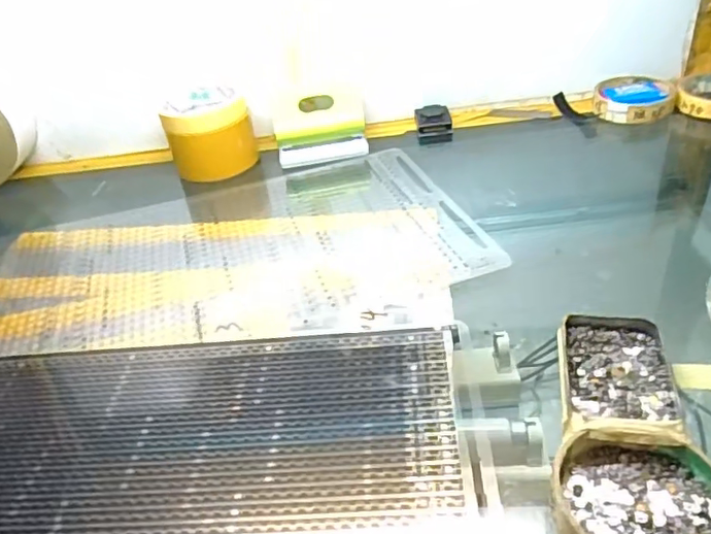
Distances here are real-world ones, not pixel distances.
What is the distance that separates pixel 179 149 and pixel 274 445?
402 mm

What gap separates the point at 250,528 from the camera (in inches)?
12.08

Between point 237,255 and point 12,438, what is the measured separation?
0.218 metres

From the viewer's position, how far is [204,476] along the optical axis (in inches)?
13.20

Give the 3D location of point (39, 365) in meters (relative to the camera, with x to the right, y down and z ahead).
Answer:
(-0.230, 0.072, 0.429)

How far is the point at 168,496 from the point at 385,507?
0.122 metres

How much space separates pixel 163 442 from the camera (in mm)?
359

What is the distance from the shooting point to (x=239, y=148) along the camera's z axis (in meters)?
0.652

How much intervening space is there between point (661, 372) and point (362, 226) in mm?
271

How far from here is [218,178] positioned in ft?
2.186

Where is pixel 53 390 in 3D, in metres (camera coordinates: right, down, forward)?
(-0.208, 0.085, 0.405)

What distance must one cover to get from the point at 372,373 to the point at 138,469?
15.2 cm

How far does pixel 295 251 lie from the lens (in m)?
0.513

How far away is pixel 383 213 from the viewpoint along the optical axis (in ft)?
1.790

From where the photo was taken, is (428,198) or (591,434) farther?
(428,198)

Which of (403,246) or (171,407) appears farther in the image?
(403,246)

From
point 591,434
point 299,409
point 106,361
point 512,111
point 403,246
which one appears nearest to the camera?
point 591,434

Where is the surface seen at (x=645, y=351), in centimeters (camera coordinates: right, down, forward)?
(18.4, 5.3, 37.2)

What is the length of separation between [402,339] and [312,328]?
0.067 metres

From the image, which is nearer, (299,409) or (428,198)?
(299,409)

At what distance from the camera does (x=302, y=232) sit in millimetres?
535

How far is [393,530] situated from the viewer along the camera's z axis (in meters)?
0.297

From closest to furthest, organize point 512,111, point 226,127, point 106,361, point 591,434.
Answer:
point 591,434 < point 106,361 < point 226,127 < point 512,111
